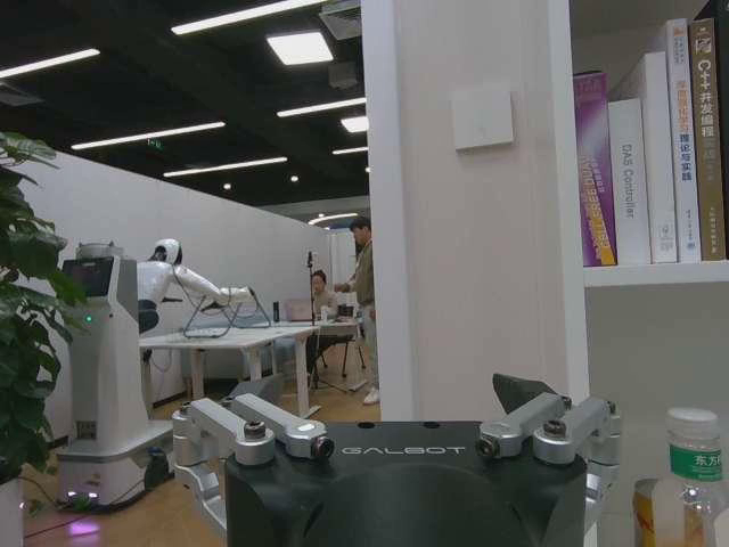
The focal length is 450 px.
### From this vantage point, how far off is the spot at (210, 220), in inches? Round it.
Around 191 inches.

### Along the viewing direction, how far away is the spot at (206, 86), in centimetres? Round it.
Maybe 522 centimetres.

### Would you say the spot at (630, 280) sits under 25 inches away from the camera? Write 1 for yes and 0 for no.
1

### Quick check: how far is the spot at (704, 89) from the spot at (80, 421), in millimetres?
I'd say 2654 millimetres.

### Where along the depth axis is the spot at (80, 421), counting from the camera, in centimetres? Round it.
Somewhere near 223 centimetres.

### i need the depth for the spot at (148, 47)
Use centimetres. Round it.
Somewhere near 441 centimetres.

